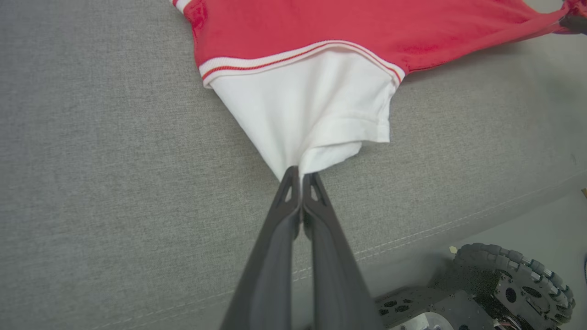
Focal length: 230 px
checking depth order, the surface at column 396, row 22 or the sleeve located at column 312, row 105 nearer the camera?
sleeve located at column 312, row 105
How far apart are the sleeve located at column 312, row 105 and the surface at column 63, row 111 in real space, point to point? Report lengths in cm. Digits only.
17.2
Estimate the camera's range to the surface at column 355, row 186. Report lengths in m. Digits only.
0.179
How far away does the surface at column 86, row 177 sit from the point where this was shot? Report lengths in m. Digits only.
0.142
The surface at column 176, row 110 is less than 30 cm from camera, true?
yes
